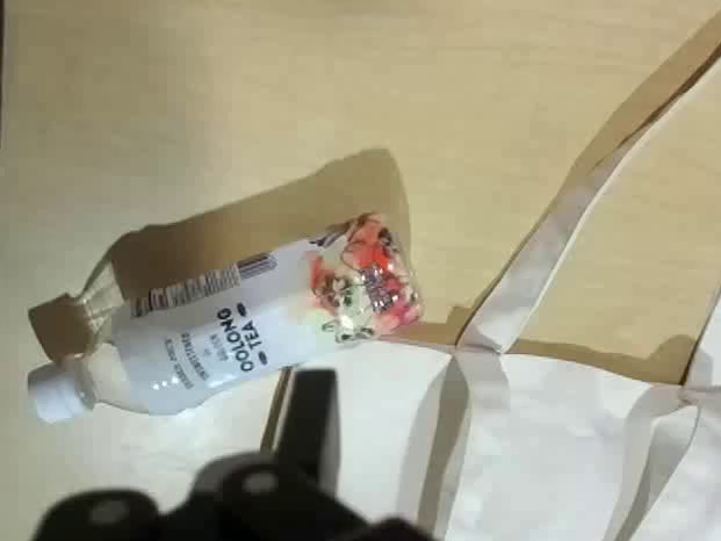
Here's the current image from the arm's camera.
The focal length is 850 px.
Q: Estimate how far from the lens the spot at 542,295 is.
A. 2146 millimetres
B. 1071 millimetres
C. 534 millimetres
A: C
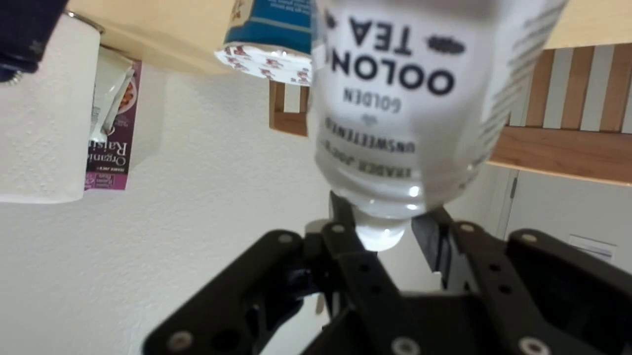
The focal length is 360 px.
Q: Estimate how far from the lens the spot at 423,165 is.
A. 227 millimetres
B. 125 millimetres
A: B
